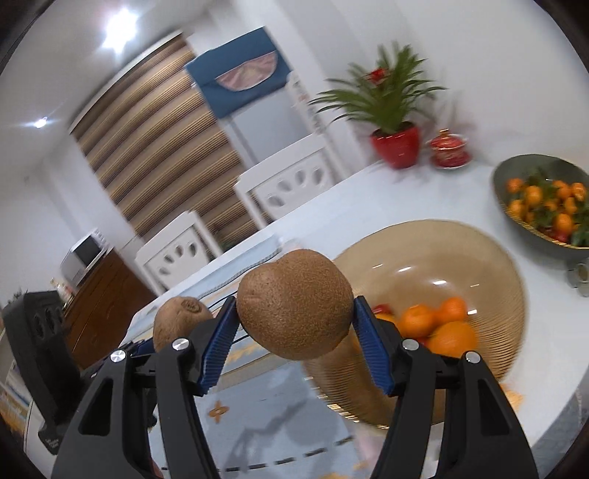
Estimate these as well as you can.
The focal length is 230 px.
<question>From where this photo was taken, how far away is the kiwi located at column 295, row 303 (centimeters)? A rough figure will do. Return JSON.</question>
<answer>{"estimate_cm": 10}</answer>
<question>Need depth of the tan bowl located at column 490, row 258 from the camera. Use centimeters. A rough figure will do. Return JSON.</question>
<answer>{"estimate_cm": 20}</answer>
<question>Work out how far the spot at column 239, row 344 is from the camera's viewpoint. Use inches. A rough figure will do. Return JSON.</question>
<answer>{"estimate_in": 14}</answer>
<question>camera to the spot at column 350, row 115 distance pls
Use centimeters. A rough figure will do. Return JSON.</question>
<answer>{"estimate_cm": 55}</answer>
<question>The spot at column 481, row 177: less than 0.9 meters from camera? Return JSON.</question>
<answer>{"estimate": true}</answer>
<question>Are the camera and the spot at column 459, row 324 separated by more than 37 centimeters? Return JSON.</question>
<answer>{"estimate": false}</answer>
